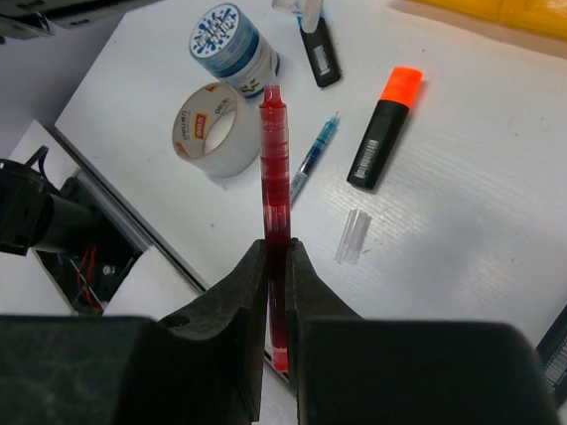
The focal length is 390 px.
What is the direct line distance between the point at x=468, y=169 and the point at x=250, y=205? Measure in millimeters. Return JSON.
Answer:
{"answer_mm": 191}
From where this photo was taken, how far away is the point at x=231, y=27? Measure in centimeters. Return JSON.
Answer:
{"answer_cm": 35.2}
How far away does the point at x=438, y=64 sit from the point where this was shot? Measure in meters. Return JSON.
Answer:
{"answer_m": 0.313}
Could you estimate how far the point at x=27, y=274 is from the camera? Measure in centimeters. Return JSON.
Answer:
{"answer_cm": 52.9}
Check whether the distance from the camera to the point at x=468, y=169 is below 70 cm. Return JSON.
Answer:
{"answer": true}
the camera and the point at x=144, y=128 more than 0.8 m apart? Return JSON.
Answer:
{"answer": false}
